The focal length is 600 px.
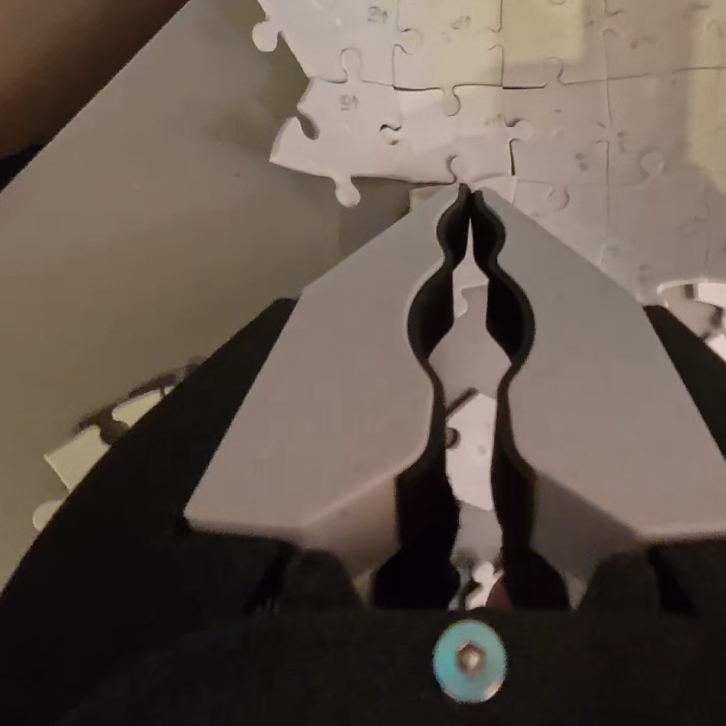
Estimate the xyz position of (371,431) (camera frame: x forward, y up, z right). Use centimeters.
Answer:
(7.8, -0.7, 0.2)

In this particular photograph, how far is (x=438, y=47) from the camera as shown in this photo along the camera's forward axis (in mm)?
134

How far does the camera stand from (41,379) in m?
0.14

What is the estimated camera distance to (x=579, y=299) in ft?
0.30

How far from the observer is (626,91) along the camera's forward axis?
127mm

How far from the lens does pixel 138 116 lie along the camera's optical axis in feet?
0.45

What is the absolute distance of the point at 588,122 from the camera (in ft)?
0.44

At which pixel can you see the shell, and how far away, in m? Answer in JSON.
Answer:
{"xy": [564, 38], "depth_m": 0.128}

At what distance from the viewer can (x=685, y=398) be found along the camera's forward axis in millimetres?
75

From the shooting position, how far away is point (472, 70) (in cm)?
13.7
